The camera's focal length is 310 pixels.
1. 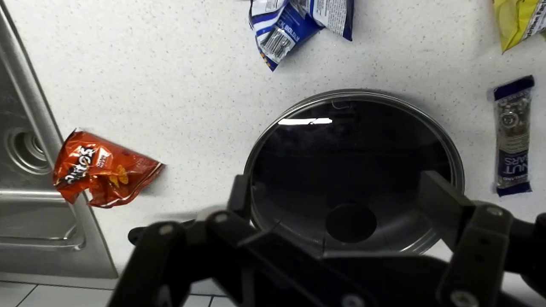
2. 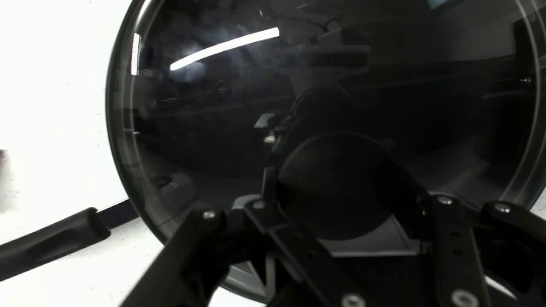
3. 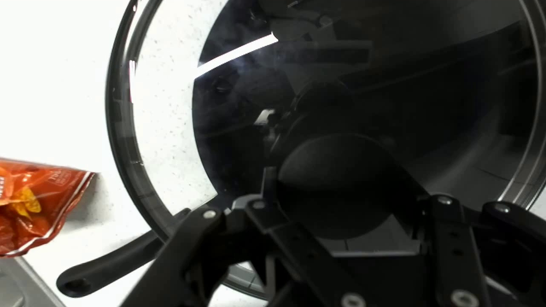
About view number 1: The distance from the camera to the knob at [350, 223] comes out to 0.361 m.
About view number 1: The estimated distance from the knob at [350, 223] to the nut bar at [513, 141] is 0.233 m.
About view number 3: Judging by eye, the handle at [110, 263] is 0.288 m from the camera.
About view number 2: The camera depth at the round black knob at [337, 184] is 0.147 m.
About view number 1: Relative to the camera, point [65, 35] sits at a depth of 0.422 m.
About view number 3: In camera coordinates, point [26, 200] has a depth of 0.309 m.
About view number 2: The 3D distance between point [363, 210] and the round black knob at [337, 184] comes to 0.018 m.
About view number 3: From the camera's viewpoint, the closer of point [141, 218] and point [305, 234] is point [305, 234].
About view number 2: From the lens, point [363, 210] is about 0.148 m away.
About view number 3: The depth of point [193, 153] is 0.327 m.
